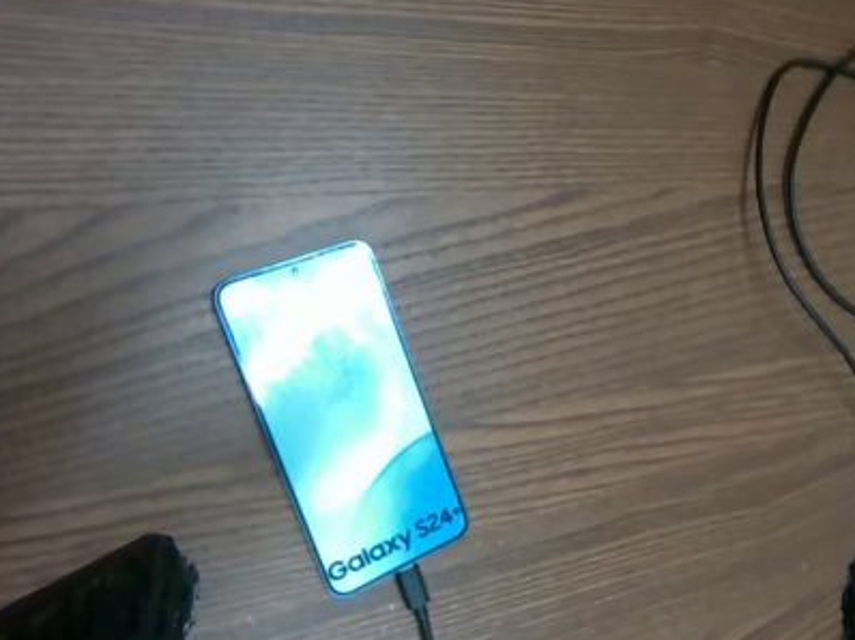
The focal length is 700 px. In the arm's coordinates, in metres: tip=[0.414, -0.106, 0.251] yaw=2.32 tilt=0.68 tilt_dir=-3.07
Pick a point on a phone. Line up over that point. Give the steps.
Phone: at (314, 333)
Going straight down, the gripper lands at: (277, 430)
Gap right in the image ≈ 0.015 m
Gap up in the image ≈ 0.044 m
Image right, in the arm's axes = (cos(yaw), sin(yaw)) = (cos(2.32), sin(2.32)) = (-0.681, 0.732)
Image up, in the arm's axes = (-sin(yaw), cos(yaw)) = (-0.732, -0.681)
Move = gap right · image right + gap up · image up = 0.015 · (-0.681, 0.732) + 0.044 · (-0.732, -0.681) = (-0.042, -0.019) m
New position = tip + move = (0.414, -0.106) + (-0.042, -0.019) = (0.372, -0.125) m
Length of the move = √((-0.042)² + (-0.019)²) = 0.046 m
Lined up before moving (within 0.02 m)? 0.046 ≥ 0.02, so no
